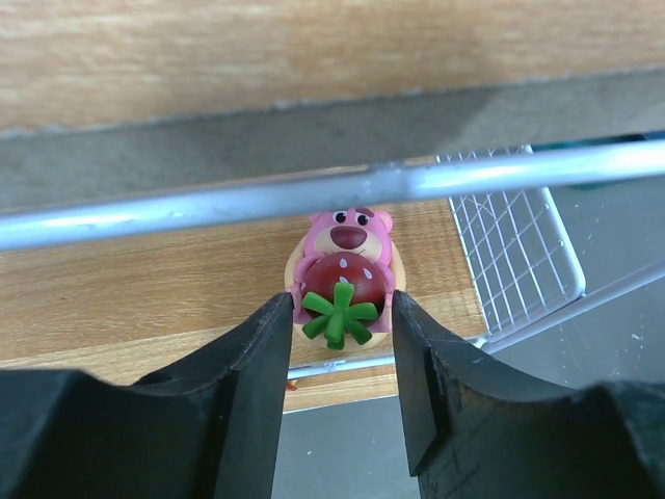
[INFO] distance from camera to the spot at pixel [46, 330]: 18.5 centimetres.
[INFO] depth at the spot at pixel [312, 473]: 38.5 centimetres.
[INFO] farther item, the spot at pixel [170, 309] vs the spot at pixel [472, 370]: The spot at pixel [170, 309].
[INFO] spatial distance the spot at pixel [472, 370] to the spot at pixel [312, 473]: 36.5 centimetres.
